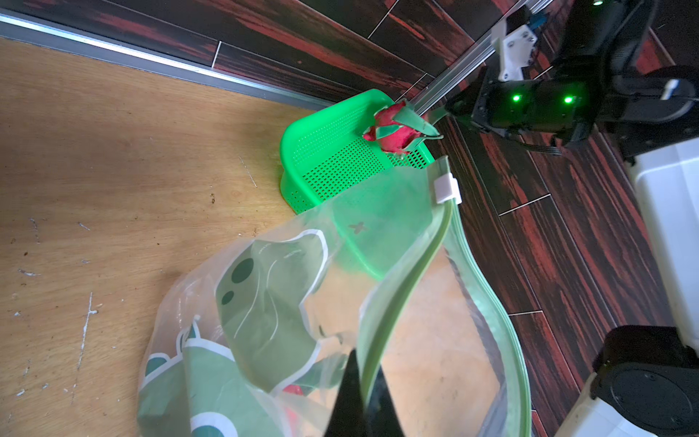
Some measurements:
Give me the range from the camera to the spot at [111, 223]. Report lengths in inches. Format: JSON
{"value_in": 10.0}

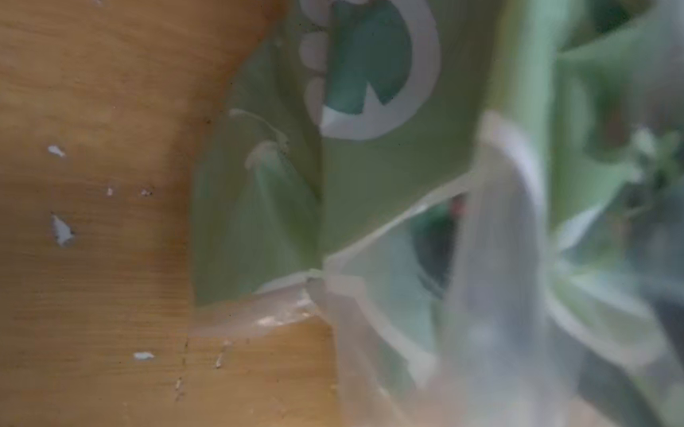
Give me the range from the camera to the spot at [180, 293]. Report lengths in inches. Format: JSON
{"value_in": 6.9}

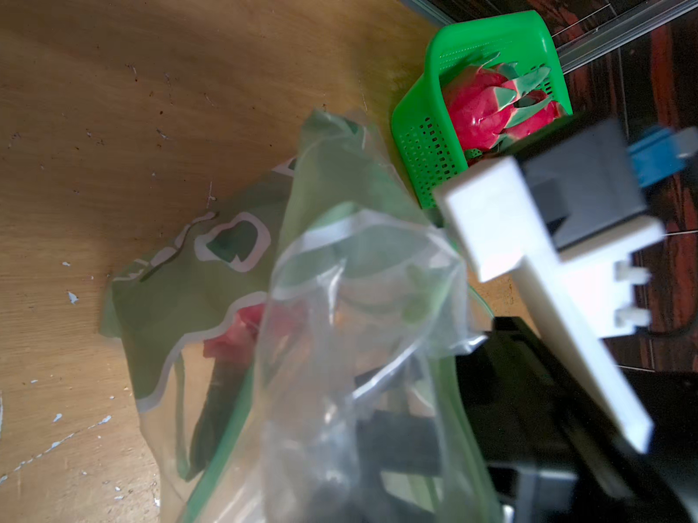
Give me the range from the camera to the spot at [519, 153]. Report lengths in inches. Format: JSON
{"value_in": 3.3}

